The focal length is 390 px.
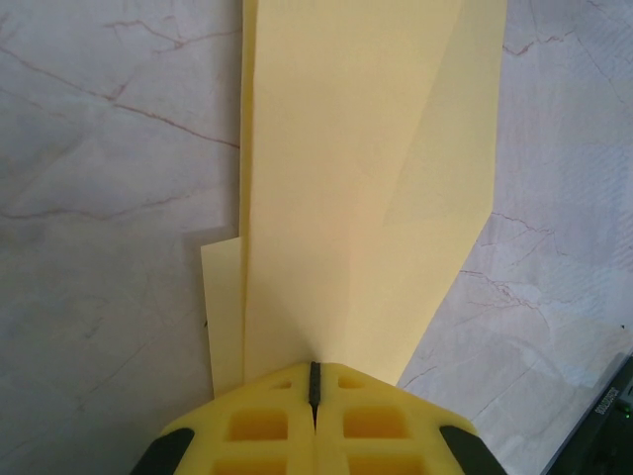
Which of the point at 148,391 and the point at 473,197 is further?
the point at 473,197

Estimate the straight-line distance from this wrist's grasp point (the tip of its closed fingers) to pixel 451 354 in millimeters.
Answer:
69

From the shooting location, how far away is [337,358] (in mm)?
99

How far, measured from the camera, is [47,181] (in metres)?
0.054

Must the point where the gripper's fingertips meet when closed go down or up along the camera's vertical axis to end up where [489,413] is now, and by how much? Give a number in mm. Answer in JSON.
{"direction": "down", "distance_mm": 42}

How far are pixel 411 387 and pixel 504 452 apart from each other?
4.38 inches

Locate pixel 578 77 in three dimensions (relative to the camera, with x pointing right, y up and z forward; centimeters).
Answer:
(11.8, 7.1, 17.0)

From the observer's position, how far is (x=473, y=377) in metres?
0.154

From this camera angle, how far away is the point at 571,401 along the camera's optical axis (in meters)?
0.260

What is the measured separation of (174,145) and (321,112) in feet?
0.106

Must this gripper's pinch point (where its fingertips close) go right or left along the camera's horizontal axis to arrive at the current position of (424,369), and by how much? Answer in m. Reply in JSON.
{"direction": "right", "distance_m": 0.037}

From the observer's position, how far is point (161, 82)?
0.201 feet

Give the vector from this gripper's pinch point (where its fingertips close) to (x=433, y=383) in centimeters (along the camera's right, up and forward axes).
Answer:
(4.2, -1.5, 4.2)

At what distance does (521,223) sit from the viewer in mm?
158

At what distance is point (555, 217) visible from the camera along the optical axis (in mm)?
182

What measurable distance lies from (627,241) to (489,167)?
0.230 m

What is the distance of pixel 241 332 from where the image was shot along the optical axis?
0.079 metres

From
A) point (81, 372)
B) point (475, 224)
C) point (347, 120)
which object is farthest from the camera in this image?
point (475, 224)

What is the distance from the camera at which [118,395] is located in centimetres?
6.5

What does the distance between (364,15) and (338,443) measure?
0.276 ft

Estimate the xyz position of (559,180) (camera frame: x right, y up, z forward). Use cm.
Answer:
(11.4, 2.7, 17.6)

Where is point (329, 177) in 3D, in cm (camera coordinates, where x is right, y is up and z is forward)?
(0.4, 1.4, 8.7)

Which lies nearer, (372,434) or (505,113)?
(372,434)

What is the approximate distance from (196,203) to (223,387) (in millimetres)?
38

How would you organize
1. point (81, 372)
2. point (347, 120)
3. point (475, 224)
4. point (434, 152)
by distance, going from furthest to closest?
point (475, 224) > point (434, 152) > point (347, 120) > point (81, 372)

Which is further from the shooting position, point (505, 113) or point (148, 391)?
point (505, 113)
